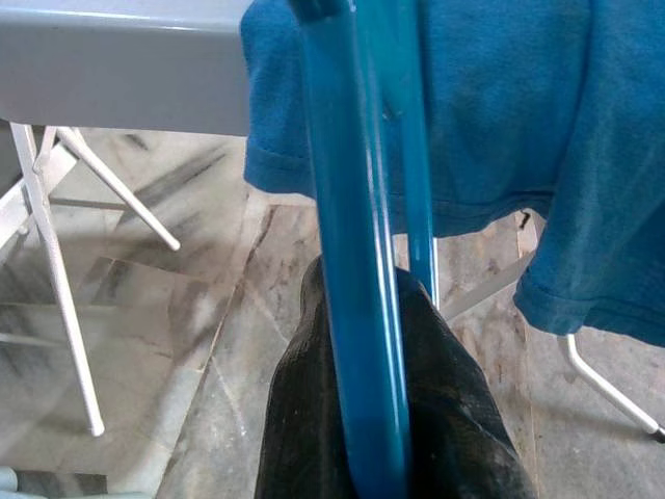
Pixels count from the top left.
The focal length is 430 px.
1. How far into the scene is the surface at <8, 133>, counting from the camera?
59.0 cm
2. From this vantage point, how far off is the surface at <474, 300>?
63.4 cm
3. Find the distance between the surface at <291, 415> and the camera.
6.1 cm
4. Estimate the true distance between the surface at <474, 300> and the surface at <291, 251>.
47.1 cm
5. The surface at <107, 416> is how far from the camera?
77.2 cm
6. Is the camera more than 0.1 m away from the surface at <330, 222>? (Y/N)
N
